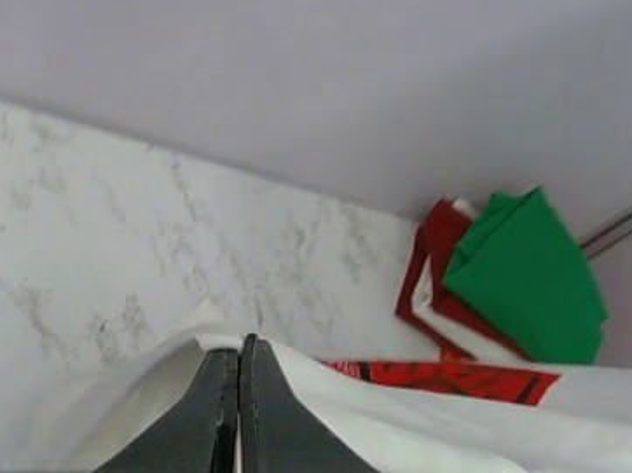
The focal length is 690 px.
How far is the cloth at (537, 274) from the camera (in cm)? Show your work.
True span ~ 21.0 cm
Edge pixels: (473, 222), (599, 324)
Span in pixels = sqrt((599 - 473)**2 + (324 - 222)**2) = 162 px
Depth = focal length * true span / span in pixels = 690 * 21.0 / 162 = 89.4 cm
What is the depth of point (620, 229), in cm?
103.5
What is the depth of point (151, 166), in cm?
83.3
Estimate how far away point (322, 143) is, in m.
0.87
